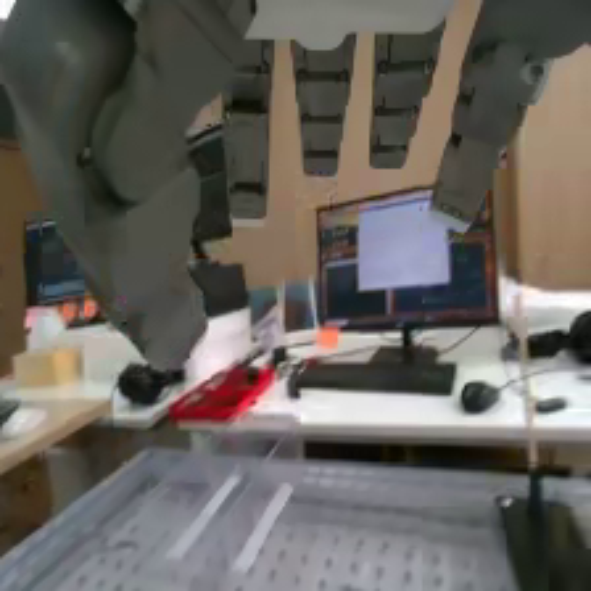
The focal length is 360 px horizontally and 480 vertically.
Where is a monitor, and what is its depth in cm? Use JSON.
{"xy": [383, 262], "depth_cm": 111.3}
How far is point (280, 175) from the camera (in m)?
2.987
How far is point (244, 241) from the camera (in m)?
3.145
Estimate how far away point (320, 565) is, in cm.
35.0
